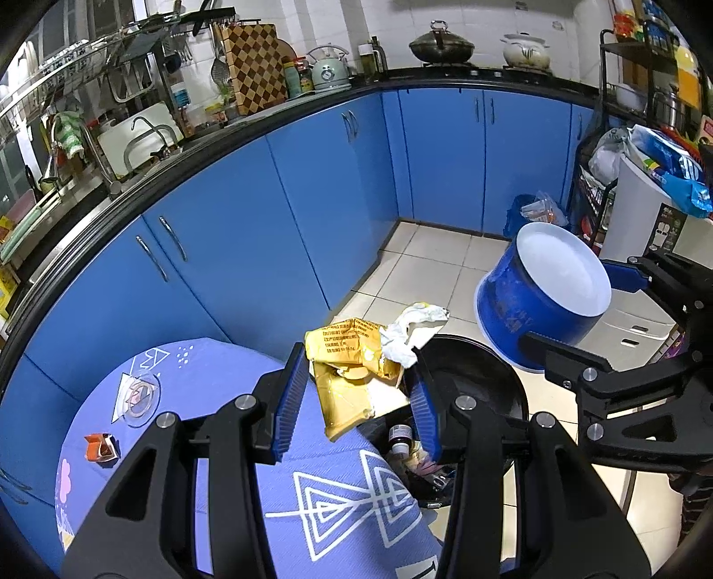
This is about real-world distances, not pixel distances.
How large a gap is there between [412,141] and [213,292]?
105.6 cm

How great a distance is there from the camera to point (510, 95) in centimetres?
74.0

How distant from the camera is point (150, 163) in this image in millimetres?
679

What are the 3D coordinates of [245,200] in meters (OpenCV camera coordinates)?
(-0.268, -0.210, 0.612)

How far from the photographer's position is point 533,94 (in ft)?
2.250

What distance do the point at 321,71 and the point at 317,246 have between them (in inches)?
37.08

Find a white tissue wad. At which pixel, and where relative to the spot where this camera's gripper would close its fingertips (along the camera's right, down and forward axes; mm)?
(399, 338), offset (15, -17, -40)

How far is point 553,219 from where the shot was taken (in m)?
0.824

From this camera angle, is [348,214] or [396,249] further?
[396,249]

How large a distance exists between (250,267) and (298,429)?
534 millimetres

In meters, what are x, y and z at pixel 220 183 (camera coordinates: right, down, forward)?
(-0.303, -0.231, 0.536)

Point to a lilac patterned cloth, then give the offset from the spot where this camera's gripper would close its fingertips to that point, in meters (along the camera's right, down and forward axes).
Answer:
(214, 382), offset (-0.166, 0.079, 0.148)

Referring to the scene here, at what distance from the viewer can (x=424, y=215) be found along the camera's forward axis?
1.400 meters

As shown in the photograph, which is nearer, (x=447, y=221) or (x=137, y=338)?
(x=137, y=338)

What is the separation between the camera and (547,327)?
110mm

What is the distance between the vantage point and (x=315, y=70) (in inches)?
41.96

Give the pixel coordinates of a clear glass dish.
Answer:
(139,396)

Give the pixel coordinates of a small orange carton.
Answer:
(100, 448)

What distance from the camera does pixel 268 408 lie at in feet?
0.243

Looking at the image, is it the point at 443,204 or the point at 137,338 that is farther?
the point at 443,204

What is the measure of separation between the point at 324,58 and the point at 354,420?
1548mm
